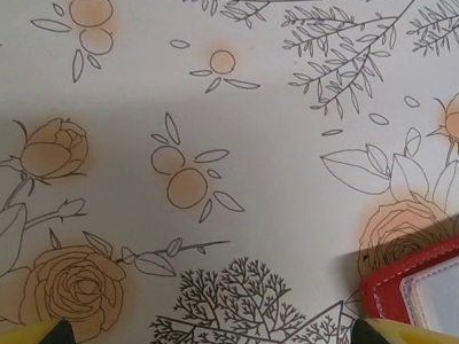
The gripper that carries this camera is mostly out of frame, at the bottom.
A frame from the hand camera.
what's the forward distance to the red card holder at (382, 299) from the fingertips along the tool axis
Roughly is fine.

0.03 meters.

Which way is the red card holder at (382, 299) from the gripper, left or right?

Right.

